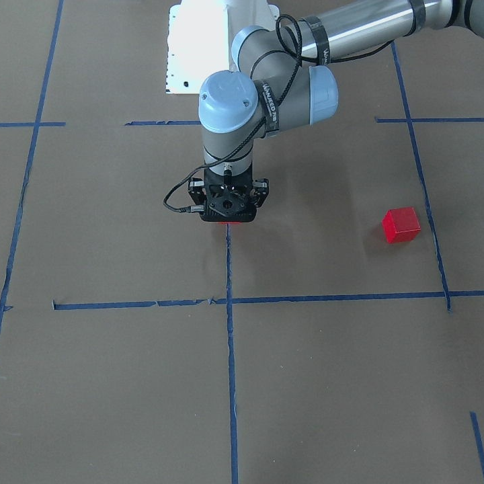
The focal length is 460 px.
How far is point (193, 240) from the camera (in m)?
0.882
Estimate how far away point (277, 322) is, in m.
0.821
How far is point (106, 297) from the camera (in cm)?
82.9
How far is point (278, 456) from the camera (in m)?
0.732
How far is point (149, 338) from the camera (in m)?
0.805
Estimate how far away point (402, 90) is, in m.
1.059
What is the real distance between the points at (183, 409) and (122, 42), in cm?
83.1
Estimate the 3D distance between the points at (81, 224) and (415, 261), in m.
0.643
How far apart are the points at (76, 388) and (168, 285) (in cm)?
22.5
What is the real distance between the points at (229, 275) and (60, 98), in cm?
55.4
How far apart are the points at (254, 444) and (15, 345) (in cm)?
43.3
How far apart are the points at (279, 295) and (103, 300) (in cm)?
31.3
